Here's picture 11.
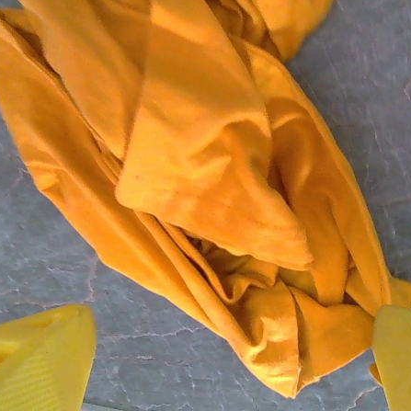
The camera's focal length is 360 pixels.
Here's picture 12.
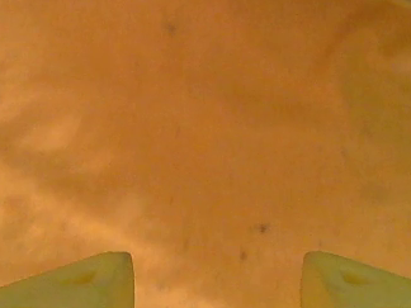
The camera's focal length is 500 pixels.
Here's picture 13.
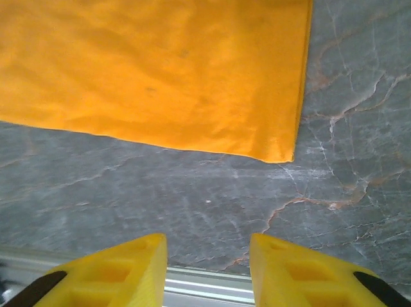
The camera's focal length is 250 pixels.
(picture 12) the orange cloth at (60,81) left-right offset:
Left: 6.3 cm.
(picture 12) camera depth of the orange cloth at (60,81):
19.7 cm.
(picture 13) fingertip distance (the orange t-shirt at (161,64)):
13.7 cm.
